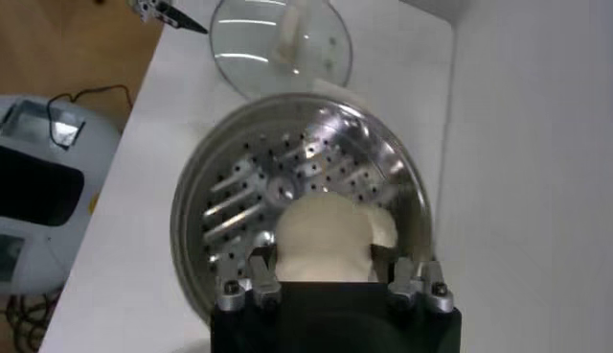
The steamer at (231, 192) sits 37.9 cm from the camera.
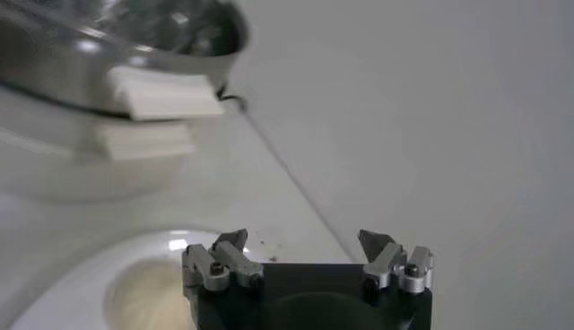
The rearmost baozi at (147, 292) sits 28.8 cm from the camera.
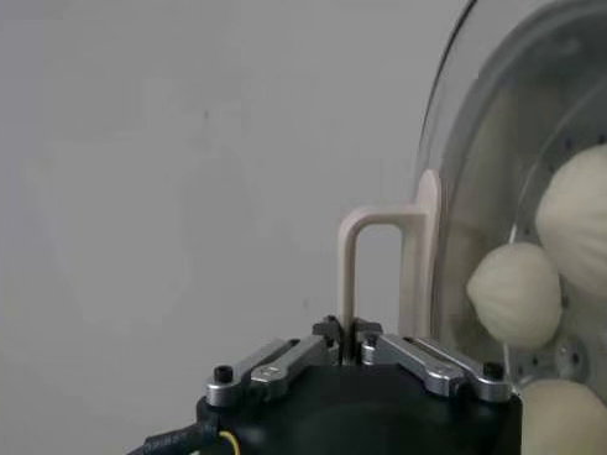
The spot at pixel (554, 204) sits 20.3 cm from the camera.
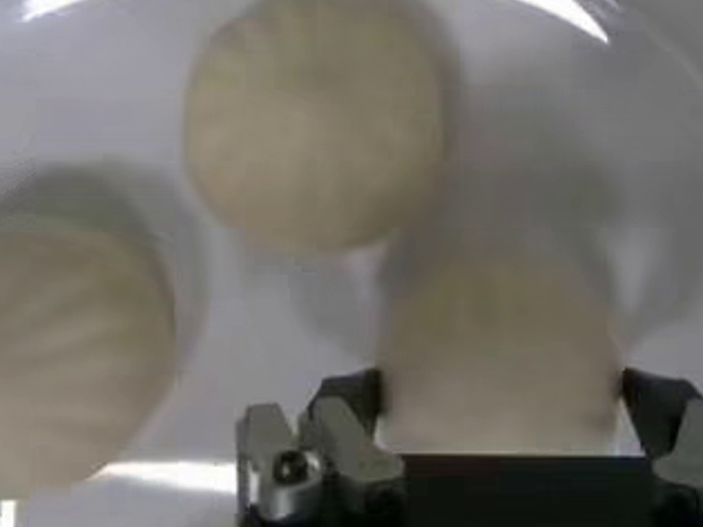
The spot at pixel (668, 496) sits 14.6 cm from the camera.
